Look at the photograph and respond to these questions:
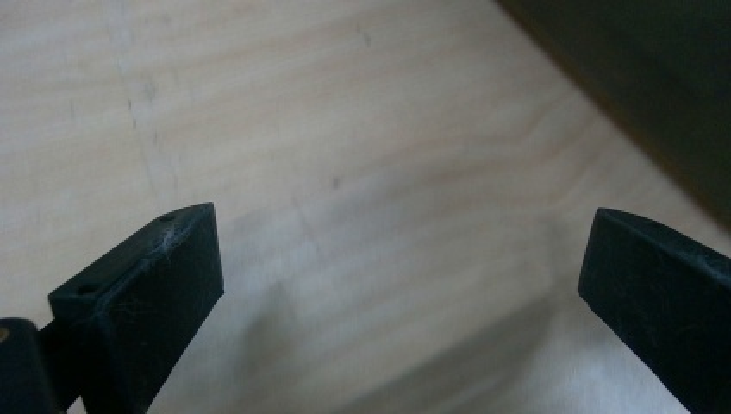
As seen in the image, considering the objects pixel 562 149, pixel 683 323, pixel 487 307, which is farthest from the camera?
pixel 562 149

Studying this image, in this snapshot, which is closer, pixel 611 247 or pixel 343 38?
pixel 611 247

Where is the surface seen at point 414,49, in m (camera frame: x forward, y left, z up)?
(0.156, -0.021, 0.066)

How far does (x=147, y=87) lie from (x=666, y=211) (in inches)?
7.71

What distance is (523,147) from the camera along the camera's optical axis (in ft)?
0.44

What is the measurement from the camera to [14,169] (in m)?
0.14

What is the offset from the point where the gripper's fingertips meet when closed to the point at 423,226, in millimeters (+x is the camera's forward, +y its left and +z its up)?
(8, -9, 1)

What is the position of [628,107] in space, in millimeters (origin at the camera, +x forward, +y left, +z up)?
(140, -99, 38)

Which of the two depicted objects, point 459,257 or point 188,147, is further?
point 188,147

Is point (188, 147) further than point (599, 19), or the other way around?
point (599, 19)

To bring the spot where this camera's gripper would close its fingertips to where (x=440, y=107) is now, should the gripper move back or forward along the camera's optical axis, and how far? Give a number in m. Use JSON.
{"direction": "forward", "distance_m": 0.029}

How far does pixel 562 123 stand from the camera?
0.452 ft

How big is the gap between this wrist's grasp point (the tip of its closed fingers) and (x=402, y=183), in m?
0.02

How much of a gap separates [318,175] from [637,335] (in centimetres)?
9.8

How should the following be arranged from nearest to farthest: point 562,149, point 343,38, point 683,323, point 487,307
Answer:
point 683,323
point 487,307
point 562,149
point 343,38

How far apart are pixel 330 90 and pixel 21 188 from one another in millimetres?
116

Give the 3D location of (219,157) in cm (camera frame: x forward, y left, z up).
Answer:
(13.5, 5.3, 1.8)

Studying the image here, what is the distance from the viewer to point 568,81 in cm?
14.7

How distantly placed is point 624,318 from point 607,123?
0.09 metres

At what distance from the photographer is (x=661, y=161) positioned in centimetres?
12.9

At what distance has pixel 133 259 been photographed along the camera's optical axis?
0.06 m

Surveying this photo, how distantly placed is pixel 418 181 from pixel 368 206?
19 mm

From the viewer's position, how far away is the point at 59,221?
0.411 ft

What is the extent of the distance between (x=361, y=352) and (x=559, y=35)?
0.15m

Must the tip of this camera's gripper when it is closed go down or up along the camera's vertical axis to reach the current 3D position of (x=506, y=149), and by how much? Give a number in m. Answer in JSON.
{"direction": "up", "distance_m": 0.028}

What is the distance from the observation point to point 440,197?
0.413ft

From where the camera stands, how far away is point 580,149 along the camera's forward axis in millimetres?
133
